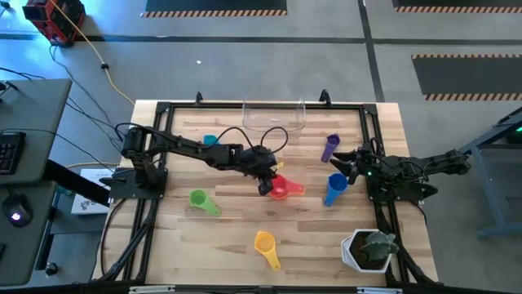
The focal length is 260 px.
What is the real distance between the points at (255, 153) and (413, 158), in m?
0.52
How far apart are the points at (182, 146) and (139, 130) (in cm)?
12.5
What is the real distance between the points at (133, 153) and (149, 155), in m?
0.04
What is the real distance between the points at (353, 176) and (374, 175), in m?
0.09
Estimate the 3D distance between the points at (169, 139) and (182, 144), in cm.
3.9
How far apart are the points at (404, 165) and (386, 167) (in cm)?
5.7
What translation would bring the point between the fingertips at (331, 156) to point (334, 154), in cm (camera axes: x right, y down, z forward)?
1.6, -0.5, 1.7
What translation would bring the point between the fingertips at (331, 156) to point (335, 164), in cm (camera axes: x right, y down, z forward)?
0.6, 2.7, -2.9
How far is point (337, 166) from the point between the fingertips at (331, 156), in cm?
4.6
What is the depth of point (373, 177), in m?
0.86
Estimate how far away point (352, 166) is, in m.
0.83
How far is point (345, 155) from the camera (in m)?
0.93
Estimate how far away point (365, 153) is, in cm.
82.6
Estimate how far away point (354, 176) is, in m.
0.81
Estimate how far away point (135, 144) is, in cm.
68.5
